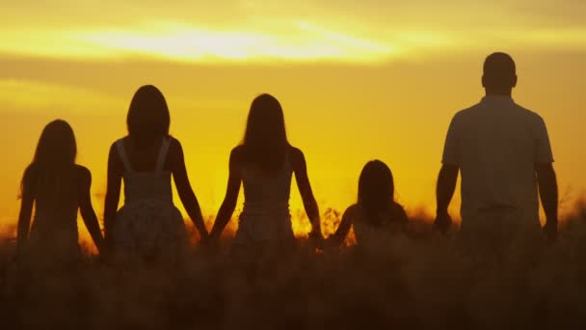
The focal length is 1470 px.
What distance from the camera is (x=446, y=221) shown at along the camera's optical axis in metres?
12.0

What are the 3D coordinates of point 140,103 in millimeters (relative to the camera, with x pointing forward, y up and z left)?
(12109, 504, 1258)

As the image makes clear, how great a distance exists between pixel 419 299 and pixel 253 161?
3363mm

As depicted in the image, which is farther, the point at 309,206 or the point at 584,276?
the point at 309,206

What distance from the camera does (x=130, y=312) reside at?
9367 millimetres

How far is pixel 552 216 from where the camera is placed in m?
12.0

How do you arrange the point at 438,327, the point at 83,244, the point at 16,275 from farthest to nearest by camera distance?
the point at 83,244
the point at 16,275
the point at 438,327

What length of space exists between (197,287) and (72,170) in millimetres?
3265

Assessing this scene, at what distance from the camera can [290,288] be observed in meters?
10.0

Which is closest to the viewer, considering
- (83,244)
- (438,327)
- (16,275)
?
(438,327)

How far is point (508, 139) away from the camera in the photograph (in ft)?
38.8

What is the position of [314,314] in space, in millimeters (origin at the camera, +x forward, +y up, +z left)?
(9406, -952, -139)

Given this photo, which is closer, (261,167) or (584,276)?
(584,276)

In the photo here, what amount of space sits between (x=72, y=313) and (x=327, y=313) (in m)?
1.77

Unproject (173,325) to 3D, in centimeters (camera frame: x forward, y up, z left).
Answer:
(962, -105, 78)

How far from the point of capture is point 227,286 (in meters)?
9.87

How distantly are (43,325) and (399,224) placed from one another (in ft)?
13.1

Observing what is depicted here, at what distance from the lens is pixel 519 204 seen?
1180cm

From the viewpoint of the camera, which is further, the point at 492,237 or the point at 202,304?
the point at 492,237

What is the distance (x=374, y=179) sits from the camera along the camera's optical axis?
12.9 meters

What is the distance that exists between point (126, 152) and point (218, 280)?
2242 mm

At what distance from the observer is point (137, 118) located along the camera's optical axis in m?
12.1

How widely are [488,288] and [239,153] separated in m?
3.55
